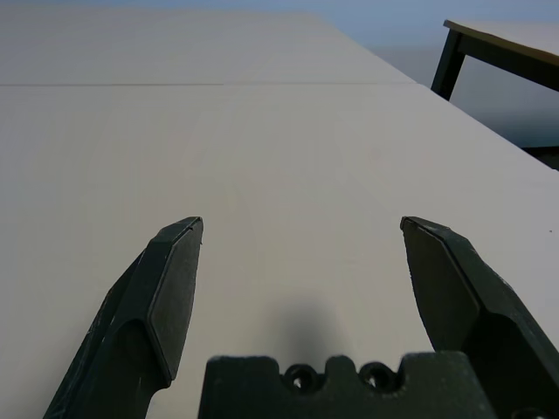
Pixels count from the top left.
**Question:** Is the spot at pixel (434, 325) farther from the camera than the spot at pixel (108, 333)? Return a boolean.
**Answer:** true

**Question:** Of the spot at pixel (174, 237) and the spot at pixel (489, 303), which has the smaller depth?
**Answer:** the spot at pixel (489, 303)

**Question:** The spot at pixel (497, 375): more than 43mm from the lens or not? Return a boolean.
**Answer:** true

